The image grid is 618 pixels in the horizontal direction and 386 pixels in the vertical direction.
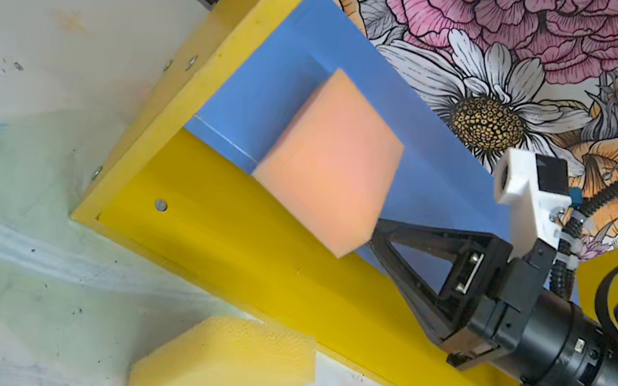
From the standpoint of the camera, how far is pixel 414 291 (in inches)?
11.08

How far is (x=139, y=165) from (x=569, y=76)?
480 millimetres

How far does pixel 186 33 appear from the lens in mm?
526

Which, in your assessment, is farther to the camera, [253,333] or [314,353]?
[314,353]

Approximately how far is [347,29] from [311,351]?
260 millimetres

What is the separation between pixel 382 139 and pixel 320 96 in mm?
51

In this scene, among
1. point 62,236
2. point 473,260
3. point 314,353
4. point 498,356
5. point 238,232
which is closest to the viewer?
point 498,356

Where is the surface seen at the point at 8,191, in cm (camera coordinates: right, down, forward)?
(-17.9, 0.3, 36.5)

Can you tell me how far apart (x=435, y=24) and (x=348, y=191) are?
328 millimetres

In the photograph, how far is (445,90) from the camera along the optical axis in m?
0.600

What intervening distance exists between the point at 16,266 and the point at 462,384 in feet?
1.436

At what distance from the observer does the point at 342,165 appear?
0.300 meters

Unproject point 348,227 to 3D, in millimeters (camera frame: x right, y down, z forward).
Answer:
(25, 20, 293)

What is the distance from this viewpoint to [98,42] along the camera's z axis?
0.459 m

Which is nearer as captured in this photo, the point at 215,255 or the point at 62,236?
the point at 62,236

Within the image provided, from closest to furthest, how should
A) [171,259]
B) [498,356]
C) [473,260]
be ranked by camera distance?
1. [498,356]
2. [473,260]
3. [171,259]

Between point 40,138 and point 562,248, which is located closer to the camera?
point 562,248

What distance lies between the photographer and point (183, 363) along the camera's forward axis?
29.2cm

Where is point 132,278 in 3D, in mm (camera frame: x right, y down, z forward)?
(-118, 59, 385)

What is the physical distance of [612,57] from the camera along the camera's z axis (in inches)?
20.32

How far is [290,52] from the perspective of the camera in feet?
1.210

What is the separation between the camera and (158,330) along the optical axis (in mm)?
379

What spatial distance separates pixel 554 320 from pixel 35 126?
0.364 metres
